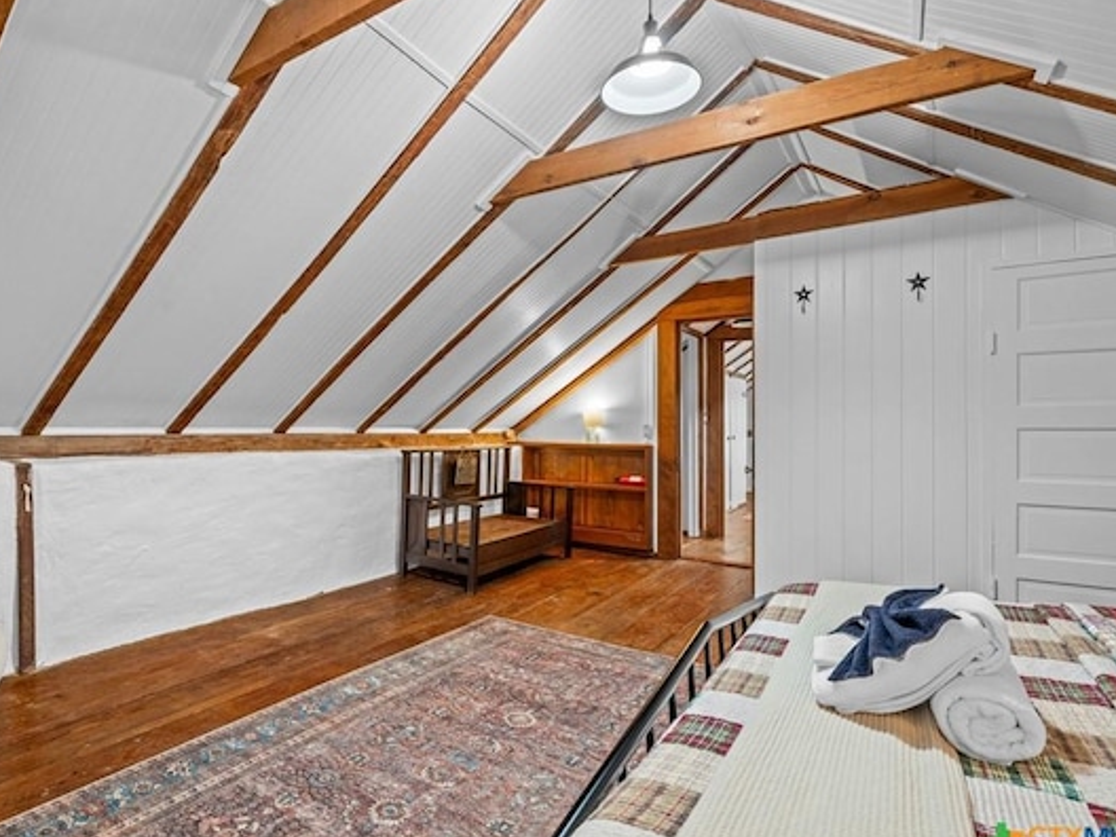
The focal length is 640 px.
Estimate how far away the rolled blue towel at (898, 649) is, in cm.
127.1
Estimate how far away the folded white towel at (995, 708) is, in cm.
116.5
